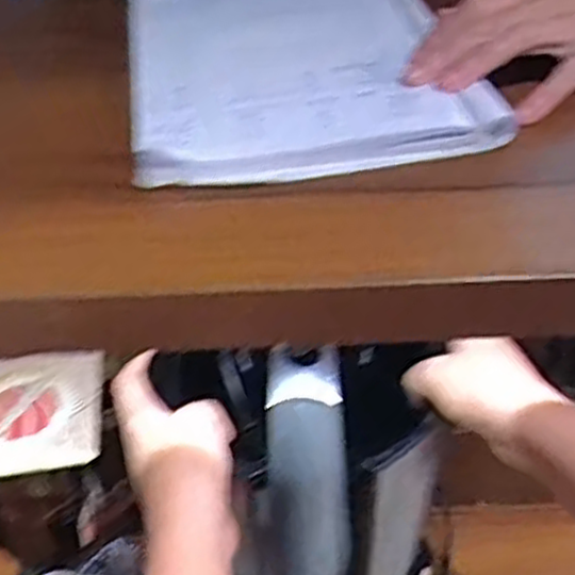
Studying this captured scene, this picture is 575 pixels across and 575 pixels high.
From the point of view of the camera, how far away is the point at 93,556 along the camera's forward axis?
560 millimetres

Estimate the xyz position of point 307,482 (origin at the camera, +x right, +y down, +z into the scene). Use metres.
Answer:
(0.010, 0.100, 0.421)

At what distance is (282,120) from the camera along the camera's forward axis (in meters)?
0.441

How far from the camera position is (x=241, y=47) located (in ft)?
1.703

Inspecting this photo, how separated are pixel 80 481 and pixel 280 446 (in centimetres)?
17.7

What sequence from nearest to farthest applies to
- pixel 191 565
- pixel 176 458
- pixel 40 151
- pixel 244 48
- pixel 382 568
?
pixel 191 565 < pixel 176 458 < pixel 40 151 < pixel 244 48 < pixel 382 568

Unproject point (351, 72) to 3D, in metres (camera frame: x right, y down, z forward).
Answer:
(0.037, -0.124, 0.484)

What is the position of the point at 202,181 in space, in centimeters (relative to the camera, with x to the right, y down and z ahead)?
(-4.2, -5.2, 40.9)

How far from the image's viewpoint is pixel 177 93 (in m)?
0.471

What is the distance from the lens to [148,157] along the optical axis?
405 mm

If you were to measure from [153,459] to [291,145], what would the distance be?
0.172m

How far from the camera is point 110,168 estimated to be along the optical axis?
42.8cm

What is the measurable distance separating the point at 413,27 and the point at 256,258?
22.6cm

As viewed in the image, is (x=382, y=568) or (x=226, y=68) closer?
(x=226, y=68)

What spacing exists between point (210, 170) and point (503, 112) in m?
0.152

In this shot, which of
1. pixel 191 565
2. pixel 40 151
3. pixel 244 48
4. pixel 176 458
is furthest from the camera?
pixel 244 48

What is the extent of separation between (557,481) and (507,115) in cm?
18.3

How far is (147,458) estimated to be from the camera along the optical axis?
0.416 m

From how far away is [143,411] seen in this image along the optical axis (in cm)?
44.7

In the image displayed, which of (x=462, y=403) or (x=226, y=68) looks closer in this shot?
(x=462, y=403)

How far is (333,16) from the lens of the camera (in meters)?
0.544

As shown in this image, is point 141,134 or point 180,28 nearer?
point 141,134

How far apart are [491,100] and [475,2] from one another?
62 mm
